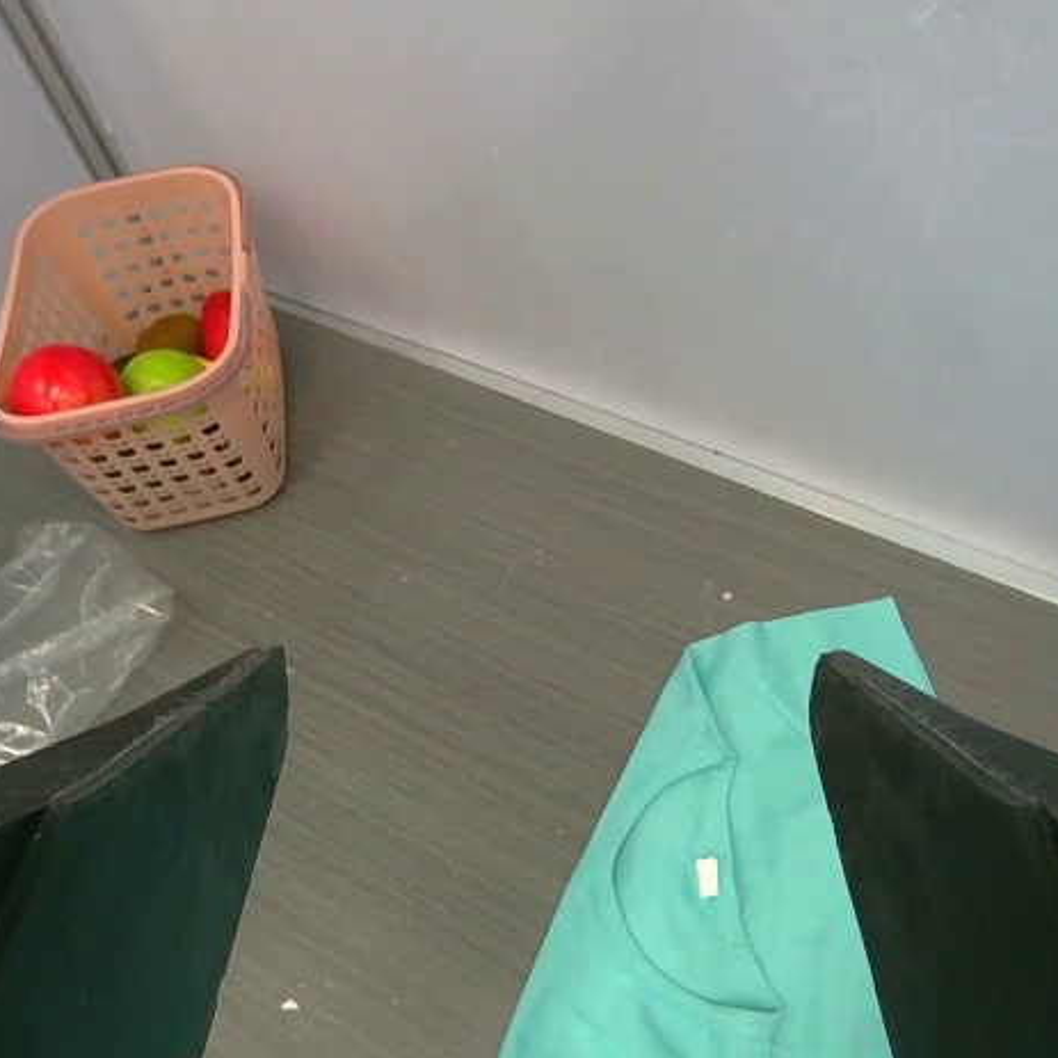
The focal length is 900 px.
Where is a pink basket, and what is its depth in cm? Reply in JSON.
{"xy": [122, 252], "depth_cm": 82.5}
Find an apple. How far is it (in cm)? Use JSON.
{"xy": [60, 375], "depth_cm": 65.8}
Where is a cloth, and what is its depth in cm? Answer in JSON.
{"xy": [686, 981], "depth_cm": 55.9}
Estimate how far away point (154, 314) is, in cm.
88.2
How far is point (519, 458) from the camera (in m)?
0.81
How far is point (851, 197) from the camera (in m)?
0.55
